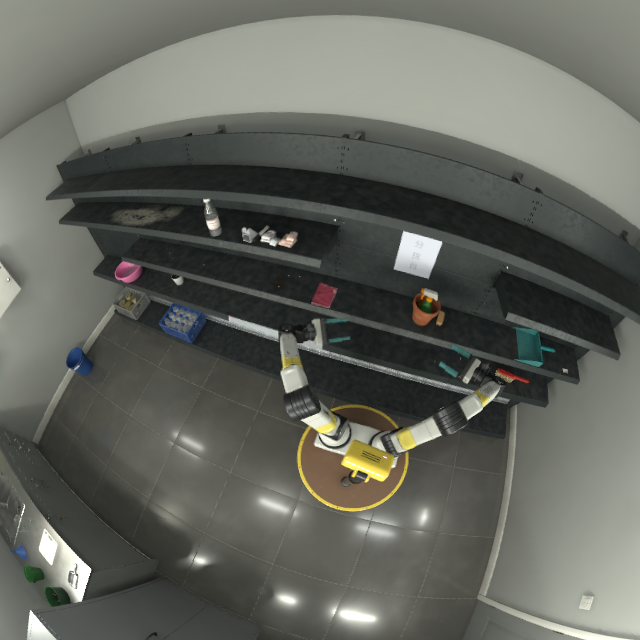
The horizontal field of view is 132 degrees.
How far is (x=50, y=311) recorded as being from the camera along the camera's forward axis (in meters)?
2.00

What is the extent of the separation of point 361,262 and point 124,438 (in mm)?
2653

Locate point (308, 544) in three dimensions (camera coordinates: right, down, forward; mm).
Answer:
(-89, 1731, 1660)

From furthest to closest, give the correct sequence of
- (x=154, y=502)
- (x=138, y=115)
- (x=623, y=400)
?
(x=154, y=502)
(x=138, y=115)
(x=623, y=400)

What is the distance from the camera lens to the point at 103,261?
96.41 inches

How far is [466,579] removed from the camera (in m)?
1.36

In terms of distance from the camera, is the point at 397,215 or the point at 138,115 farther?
the point at 138,115

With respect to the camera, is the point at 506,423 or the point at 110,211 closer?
the point at 110,211

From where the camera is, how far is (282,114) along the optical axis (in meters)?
1.29

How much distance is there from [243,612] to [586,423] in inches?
113.22

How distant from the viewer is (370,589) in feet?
4.62

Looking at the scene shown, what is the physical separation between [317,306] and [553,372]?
1.56 meters

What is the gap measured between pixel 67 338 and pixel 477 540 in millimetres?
4631

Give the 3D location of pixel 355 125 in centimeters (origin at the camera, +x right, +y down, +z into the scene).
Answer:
(19.1, -104.5, 123.6)

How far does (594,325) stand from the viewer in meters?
1.03

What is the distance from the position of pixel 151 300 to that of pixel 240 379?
61.06 inches

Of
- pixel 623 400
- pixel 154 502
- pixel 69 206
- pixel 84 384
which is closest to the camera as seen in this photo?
pixel 623 400

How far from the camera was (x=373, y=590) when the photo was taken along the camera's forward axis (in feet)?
4.59

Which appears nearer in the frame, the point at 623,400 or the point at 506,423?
the point at 623,400

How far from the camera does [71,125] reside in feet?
4.86

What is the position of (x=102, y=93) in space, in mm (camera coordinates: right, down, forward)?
(-1800, -1875, 1235)

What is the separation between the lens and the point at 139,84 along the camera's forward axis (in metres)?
1.19

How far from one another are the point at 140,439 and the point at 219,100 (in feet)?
9.30
